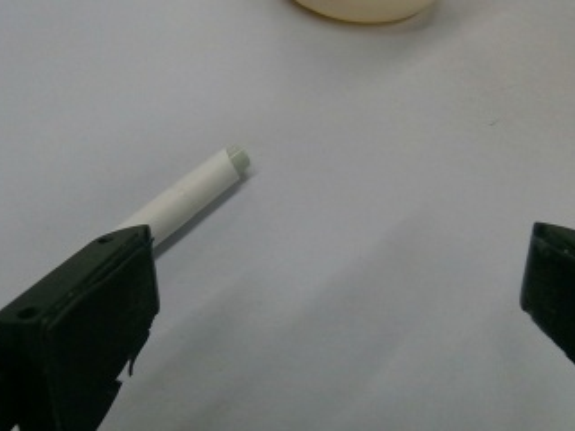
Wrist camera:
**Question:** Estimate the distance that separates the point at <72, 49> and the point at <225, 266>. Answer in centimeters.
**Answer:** 13.7cm

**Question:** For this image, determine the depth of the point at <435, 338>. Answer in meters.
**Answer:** 0.121m

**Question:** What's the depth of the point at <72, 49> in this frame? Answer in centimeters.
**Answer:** 18.6cm

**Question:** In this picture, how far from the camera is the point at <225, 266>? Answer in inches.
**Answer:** 5.2in

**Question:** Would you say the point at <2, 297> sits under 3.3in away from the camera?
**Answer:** no

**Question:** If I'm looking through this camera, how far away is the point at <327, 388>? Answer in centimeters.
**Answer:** 11.3cm

